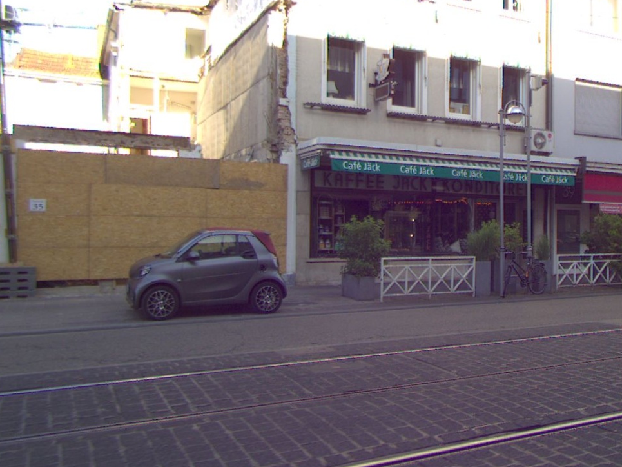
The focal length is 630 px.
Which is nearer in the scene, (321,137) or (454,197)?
(321,137)

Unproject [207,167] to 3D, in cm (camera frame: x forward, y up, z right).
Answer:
(1599, 155, -244)

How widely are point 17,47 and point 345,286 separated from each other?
25.5 m

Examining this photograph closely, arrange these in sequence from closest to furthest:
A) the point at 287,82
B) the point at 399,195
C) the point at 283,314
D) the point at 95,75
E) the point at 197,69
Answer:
1. the point at 283,314
2. the point at 287,82
3. the point at 399,195
4. the point at 197,69
5. the point at 95,75

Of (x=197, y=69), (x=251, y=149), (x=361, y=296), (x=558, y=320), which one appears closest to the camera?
(x=558, y=320)

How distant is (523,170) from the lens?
57.4ft

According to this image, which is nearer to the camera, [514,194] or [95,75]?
[514,194]

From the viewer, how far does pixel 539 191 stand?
64.5ft

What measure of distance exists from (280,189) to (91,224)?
438 cm

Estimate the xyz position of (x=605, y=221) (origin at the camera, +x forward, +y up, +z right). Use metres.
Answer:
(16.75, 0.31, 8.23)

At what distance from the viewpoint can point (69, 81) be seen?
31.5 meters

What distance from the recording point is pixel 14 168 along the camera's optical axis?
14.6 m

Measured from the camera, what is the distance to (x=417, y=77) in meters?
18.1

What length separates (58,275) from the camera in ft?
49.4

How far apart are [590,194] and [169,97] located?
1764cm

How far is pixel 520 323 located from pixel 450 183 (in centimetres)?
1015

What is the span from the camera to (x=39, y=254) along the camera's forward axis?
48.7 ft

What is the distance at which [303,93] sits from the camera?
16.8 metres

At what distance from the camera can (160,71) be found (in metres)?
25.7

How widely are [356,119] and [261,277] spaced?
263 inches

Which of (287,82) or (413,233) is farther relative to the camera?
(413,233)

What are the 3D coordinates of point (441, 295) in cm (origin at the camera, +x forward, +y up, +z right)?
(1390, -132, 291)

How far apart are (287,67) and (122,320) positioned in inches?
323
